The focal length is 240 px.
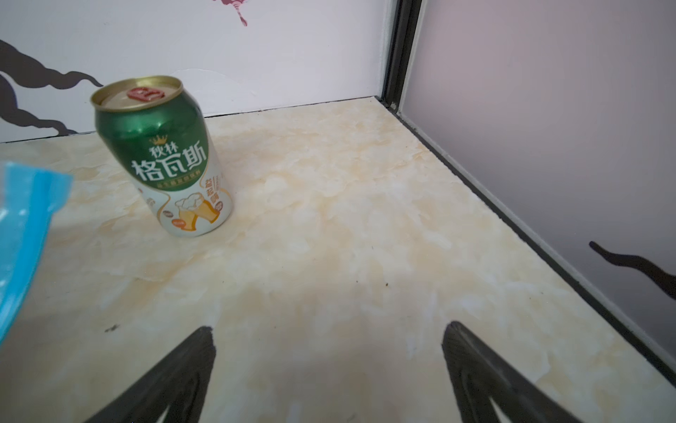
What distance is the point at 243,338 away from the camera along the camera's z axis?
16.4 centimetres

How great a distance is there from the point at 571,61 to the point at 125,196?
46.0cm

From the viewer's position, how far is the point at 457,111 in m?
0.353

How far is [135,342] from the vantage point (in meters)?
0.161

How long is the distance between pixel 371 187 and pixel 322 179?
0.057 metres

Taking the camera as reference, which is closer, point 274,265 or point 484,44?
point 274,265

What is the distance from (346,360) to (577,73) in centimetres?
30.4

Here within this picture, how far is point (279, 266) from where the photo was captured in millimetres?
201

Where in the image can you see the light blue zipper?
(25, 204)

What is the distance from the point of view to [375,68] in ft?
1.522

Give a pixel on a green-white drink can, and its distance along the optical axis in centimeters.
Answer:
(164,157), 16.1 centimeters

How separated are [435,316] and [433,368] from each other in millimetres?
33

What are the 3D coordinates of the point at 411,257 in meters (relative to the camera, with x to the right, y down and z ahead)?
(0.074, 0.047, 0.209)

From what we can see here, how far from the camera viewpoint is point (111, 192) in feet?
0.852

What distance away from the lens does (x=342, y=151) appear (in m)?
0.321

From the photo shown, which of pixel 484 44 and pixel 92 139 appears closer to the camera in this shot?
pixel 484 44

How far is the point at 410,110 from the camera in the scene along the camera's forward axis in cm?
46.1

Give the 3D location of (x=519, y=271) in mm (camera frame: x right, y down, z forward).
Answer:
(161, 56, 199)

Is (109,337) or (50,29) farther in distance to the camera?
(50,29)
